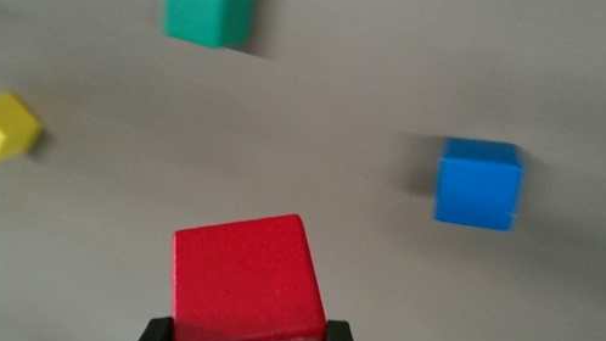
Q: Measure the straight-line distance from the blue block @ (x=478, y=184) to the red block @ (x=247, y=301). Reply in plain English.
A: The distance separating the blue block @ (x=478, y=184) and the red block @ (x=247, y=301) is roughly 0.215 metres.
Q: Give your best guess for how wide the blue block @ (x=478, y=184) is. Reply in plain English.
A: The real width of the blue block @ (x=478, y=184) is roughly 0.052 metres.
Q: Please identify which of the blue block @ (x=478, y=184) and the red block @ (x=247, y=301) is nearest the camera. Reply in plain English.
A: Comparing how far the blue block @ (x=478, y=184) and the red block @ (x=247, y=301) are from the camera, the nearer is the red block.
